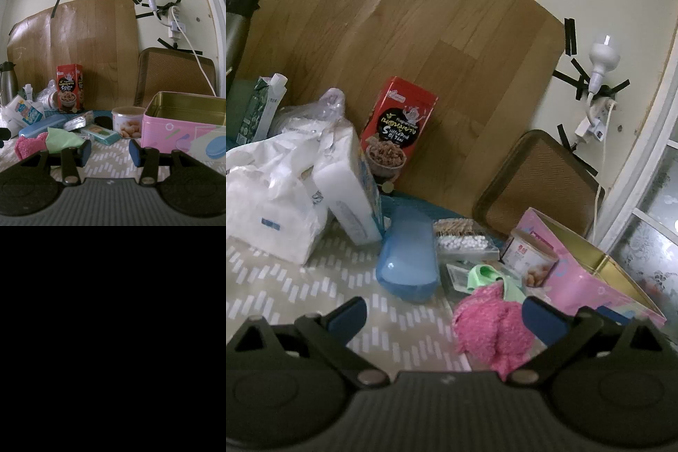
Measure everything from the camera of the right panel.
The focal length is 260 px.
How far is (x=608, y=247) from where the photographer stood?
714mm

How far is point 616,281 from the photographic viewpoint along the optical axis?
0.551 metres

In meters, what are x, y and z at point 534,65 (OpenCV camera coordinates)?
(0.181, -0.357, 0.470)

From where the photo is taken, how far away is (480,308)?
16.5cm

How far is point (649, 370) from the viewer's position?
0.047m

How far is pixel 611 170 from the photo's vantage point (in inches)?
26.73

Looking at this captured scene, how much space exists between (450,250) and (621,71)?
73.2cm

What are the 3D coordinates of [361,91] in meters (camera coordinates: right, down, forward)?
(-0.167, -0.254, 0.418)

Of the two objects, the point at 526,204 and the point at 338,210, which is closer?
the point at 338,210

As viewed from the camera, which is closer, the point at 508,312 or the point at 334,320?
the point at 334,320

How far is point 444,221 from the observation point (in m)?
0.334

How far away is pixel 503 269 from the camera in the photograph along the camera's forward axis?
0.328 meters

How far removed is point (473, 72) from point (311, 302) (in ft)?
1.605

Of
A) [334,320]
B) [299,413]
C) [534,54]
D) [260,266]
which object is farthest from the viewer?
[534,54]

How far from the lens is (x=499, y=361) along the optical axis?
0.160 metres

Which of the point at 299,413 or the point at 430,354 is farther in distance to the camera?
the point at 430,354

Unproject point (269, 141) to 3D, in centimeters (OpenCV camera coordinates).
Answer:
(-13.6, -6.5, 15.0)

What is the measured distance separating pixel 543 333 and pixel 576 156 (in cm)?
62.7

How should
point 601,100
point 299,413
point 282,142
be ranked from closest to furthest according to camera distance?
point 299,413
point 282,142
point 601,100

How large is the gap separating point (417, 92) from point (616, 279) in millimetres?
613

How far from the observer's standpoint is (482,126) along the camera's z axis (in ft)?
1.685

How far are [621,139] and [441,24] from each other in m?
0.603

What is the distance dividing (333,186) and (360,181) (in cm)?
2.1
